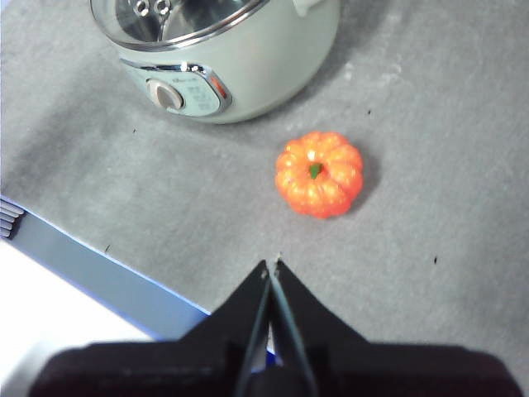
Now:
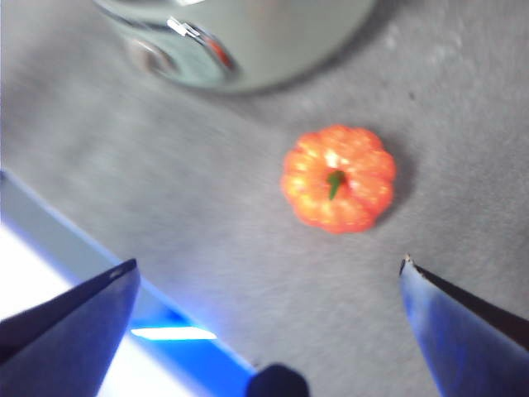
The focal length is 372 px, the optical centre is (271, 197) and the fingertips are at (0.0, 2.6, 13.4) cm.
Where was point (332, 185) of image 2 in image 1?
[313, 173]
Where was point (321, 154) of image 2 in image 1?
[302, 152]
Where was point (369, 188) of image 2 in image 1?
[342, 171]
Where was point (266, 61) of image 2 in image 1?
[256, 91]
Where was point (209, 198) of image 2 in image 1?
[216, 209]
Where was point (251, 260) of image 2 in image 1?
[256, 254]
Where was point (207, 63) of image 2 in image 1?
[208, 94]
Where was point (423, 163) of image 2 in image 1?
[384, 159]
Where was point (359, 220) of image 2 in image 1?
[338, 198]
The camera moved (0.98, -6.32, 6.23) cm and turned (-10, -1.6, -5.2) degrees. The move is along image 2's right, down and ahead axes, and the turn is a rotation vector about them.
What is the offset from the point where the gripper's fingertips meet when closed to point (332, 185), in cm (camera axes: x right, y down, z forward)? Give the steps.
In image 1: (313, 173)
Lens distortion: small
With the camera's turn undone = (313, 173) rotated by (10, 1.6, 5.2) degrees = (330, 111)
Shift in y = 111 − 185 = -74 px
Pixels from centre = 111 − 197 = -86 px
Depth = (focal length × move down − pixels from centre × move ahead) ÷ shift = (372 × (-6.32) − (-86) × 6.23) ÷ (-74) = (-2351.04 − (-535.78)) ÷ (-74) = -1815.26 ÷ (-74) = 24.5 cm
Right of the camera = (x − centre x) × depth ÷ focal length = (332 − 271) × 24.5 ÷ 372 = 4.0 cm
Down from the camera = (y − centre y) × depth ÷ focal length = (185 − 197) × 24.5 ÷ 372 = -0.8 cm
From the fingertips = (right, down, depth) − fingertips = (4.0, -0.8, 24.5) − (0.0, 2.6, 13.4) = (4.0, -3.4, 11.1) cm
Between the fingers? no
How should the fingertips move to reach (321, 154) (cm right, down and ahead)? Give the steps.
In image 1: (302, 152)
Lens distortion: small
With the camera's turn undone = (302, 152) rotated by (10, 1.6, 5.2) degrees = (321, 88)
Shift in y = 88 − 154 = -66 px
Pixels from centre = 88 − 197 = -109 px
Depth = (focal length × move down − pixels from centre × move ahead) ÷ shift = (372 × (-6.32) − (-109) × 6.23) ÷ (-66) = (-2351.04 − (-679.07)) ÷ (-66) = -1671.97 ÷ (-66) = 25.3 cm
Right of the camera = (x − centre x) × depth ÷ focal length = (321 − 271) × 25.3 ÷ 372 = 3.4 cm
Down from the camera = (y − centre y) × depth ÷ focal length = (154 − 197) × 25.3 ÷ 372 = -2.9 cm
From the fingertips = (right, down, depth) − fingertips = (3.4, -2.9, 25.3) − (0.0, 2.6, 13.4) = (3.4, -5.5, 11.9) cm
Between the fingers? no
